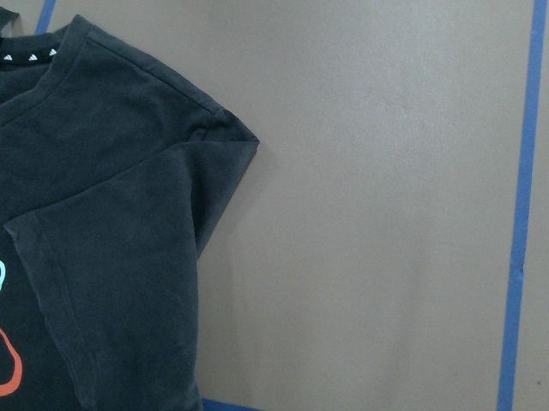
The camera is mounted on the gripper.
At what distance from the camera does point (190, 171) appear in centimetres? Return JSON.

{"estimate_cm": 29.8}

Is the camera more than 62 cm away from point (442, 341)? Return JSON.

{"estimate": false}

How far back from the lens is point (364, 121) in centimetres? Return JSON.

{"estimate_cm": 30.7}

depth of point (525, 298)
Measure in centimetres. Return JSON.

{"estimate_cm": 27.7}

